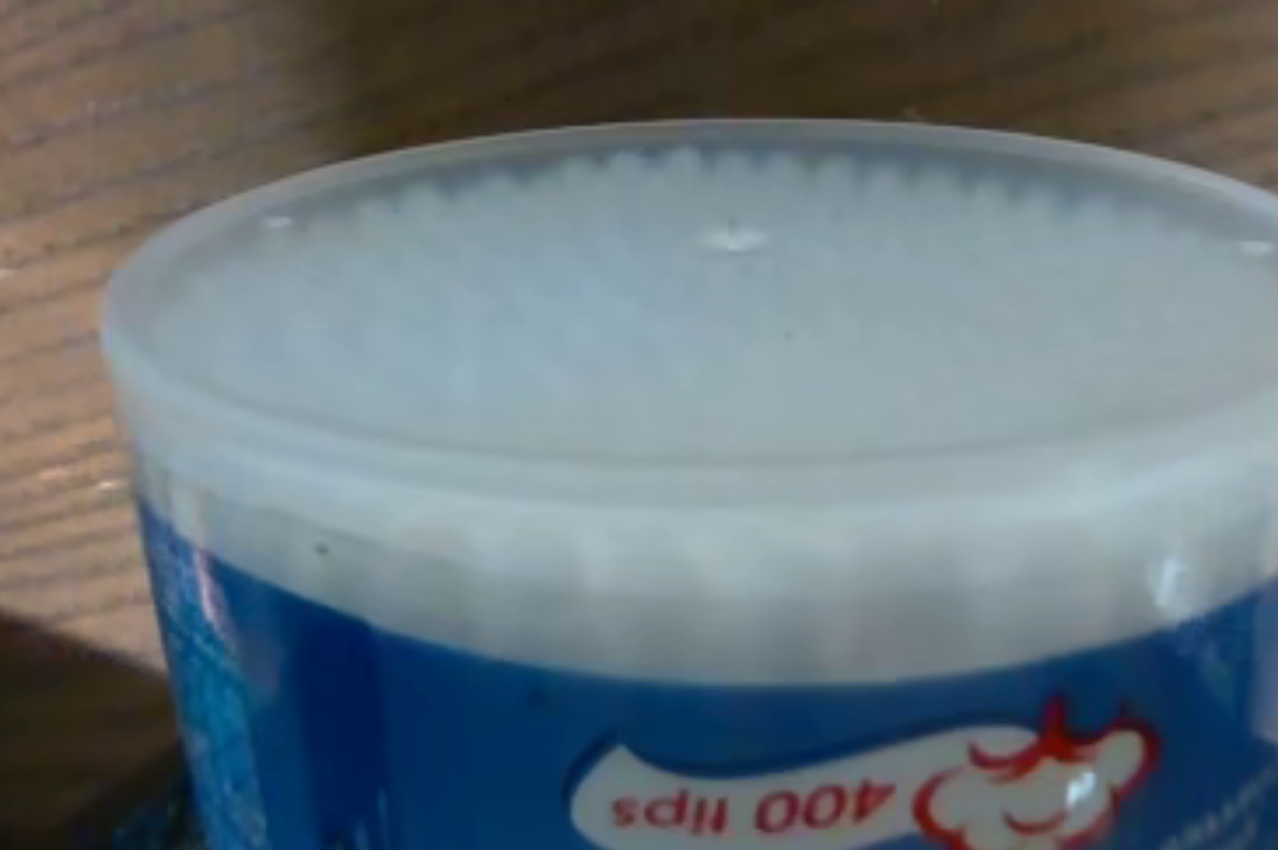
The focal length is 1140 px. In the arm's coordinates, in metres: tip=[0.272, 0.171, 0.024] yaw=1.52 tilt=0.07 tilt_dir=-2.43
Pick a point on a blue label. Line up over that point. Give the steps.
Blue label: at (530, 844)
Spot straight below the gripper: (734, 576)
Gap right in the image ≈ -0.007 m
Gap up in the image ≈ 0.026 m (measured parallel to the ground, though from here the point appears below the landing spot)
Image right, in the arm's axes = (cos(yaw), sin(yaw)) = (cos(1.52), sin(1.52)) = (0.051, 0.999)
Image up, in the arm's axes = (-sin(yaw), cos(yaw)) = (-0.999, 0.051)
Move = gap right * image right + gap up * image up = -0.007 * (0.051, 0.999) + 0.026 * (-0.999, 0.051) = (-0.026, -0.006) m
New position = tip + move = (0.272, 0.171) + (-0.026, -0.006) = (0.246, 0.165) m
Distance to move = sqrt((-0.026)^2 + (-0.006)^2) = 0.027 m
Lined up already (within 0.02 m)? 0.027 >= 0.02, so no
